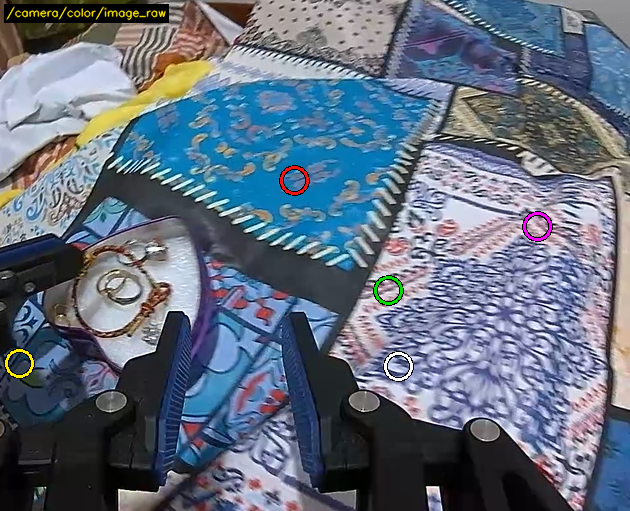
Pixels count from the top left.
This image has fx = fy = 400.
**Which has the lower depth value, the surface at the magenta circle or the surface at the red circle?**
the surface at the magenta circle

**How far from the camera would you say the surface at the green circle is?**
9.5 inches

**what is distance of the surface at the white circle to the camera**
6.9 inches

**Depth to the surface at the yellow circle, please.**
7.8 inches

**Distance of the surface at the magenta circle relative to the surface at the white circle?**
5.5 inches

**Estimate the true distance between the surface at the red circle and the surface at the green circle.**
4.3 inches

